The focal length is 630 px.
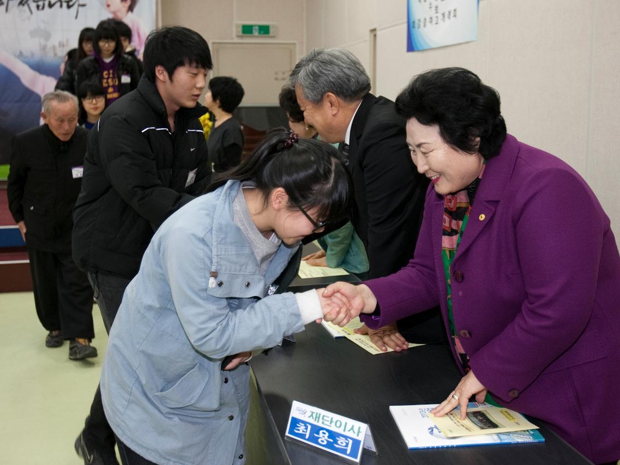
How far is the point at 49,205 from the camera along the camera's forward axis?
155 inches

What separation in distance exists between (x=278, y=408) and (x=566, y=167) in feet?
2.78

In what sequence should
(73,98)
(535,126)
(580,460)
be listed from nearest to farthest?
1. (580,460)
2. (535,126)
3. (73,98)

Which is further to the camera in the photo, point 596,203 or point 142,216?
point 142,216

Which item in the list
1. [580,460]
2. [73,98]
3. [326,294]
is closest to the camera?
[580,460]

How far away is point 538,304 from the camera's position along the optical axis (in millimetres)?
1329

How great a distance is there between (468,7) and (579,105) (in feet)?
4.17

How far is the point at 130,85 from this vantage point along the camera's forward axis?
5148mm

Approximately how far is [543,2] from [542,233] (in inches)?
80.2

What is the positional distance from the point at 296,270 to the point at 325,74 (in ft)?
2.65

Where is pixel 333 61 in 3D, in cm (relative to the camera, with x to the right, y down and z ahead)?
(8, -59, 216)

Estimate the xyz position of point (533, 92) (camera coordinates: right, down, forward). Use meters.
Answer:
(1.07, -0.67, 3.03)

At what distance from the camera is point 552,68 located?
2.87 m

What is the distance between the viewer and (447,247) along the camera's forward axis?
159 cm

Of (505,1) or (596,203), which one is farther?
(505,1)

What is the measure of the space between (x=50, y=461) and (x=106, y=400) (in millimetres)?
1483

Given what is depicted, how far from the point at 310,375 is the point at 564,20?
2047 millimetres

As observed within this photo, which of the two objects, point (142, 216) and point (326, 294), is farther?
point (142, 216)

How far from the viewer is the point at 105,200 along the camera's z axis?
2.28 meters

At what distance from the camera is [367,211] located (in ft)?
6.99

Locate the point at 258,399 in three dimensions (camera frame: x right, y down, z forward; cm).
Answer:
(-14, 45, 171)

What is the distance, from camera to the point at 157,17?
7529 mm

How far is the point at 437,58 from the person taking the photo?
165 inches
